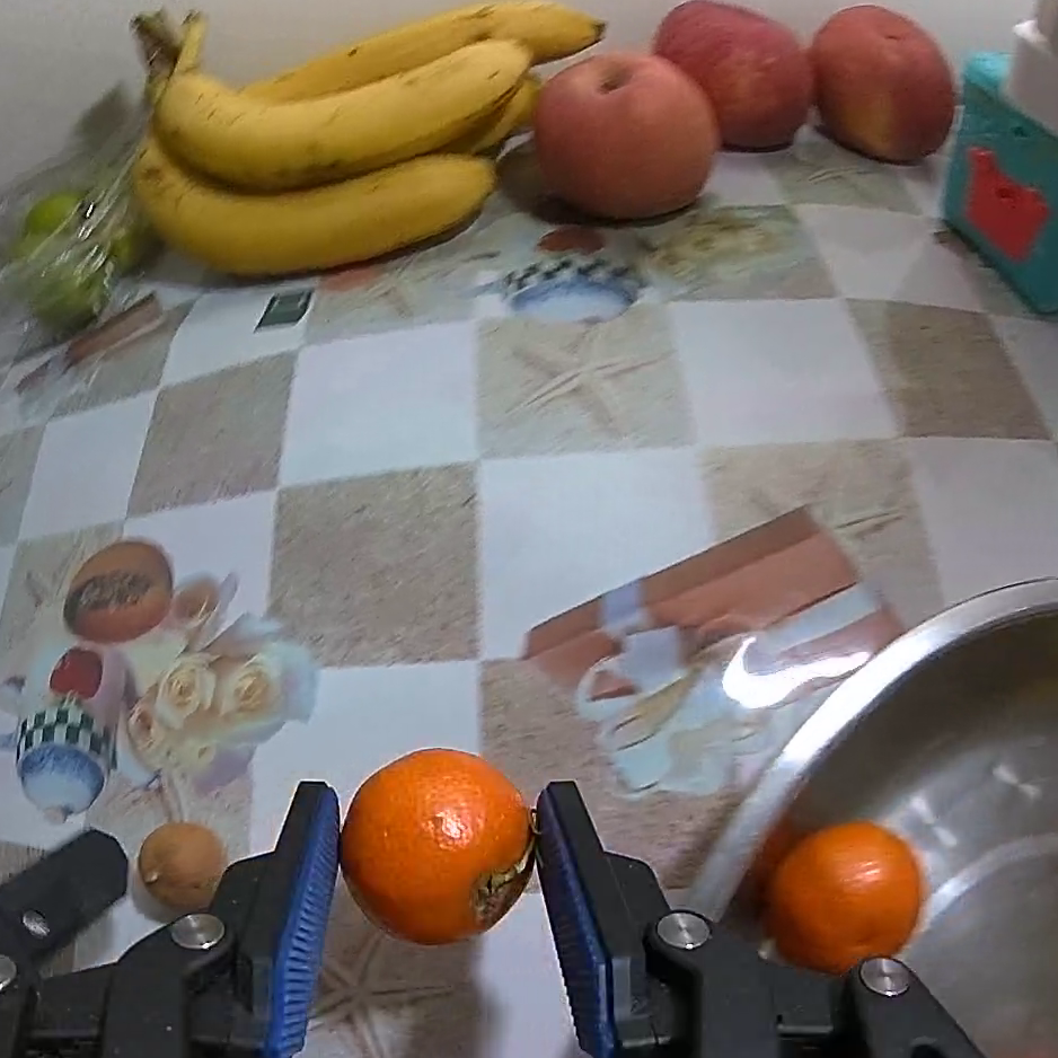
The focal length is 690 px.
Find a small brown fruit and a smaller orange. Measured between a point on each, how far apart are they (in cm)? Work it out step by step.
Small brown fruit: pixel (179, 860), depth ≈ 16.6 cm
Smaller orange: pixel (435, 838), depth ≈ 10.8 cm
Offset across the image ≈ 7.2 cm
Depth offset = 16.6 − 10.8 = 5.8 cm
Distance = √(offset across the image² + depth offset²) = √(7.2² + 5.8²) = 9.2 cm
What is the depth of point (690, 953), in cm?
7.0
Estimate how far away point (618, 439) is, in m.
0.196
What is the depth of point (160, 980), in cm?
6.5
